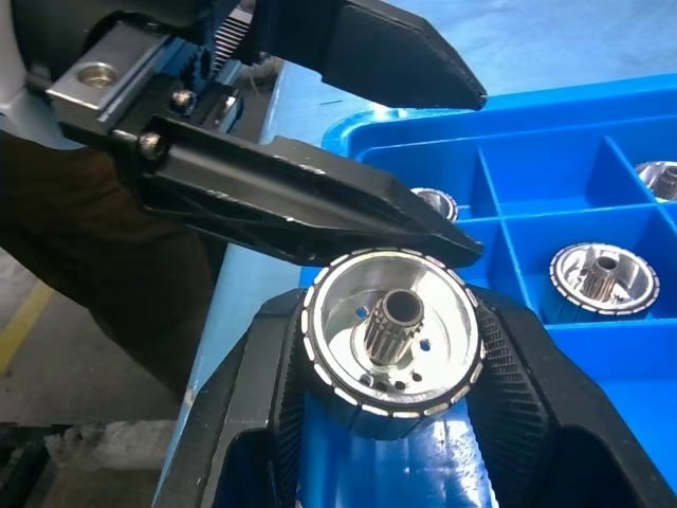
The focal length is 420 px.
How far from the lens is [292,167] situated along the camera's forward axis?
0.277 ft

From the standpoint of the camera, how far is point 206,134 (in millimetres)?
82

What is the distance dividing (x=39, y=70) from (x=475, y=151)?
0.17 metres

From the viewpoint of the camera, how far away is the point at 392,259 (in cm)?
8.7

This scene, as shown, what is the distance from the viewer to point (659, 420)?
13.9 centimetres

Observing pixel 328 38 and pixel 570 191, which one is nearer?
pixel 328 38

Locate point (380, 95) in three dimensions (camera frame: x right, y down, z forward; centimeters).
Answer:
(1.4, -4.9, 12.8)

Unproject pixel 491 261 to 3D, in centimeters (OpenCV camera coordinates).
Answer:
(6.7, 0.3, 17.7)

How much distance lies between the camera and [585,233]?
0.17m

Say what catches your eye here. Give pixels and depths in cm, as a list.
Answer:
- shiny roller (394, 343): 7.7 cm

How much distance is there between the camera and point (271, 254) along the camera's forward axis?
96 millimetres

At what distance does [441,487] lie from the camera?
0.436 feet

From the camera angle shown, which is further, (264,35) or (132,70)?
(264,35)

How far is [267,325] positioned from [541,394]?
4.7 centimetres

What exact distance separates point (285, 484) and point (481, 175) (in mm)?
159

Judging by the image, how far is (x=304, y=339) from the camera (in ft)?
0.25

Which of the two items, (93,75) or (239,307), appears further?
(239,307)
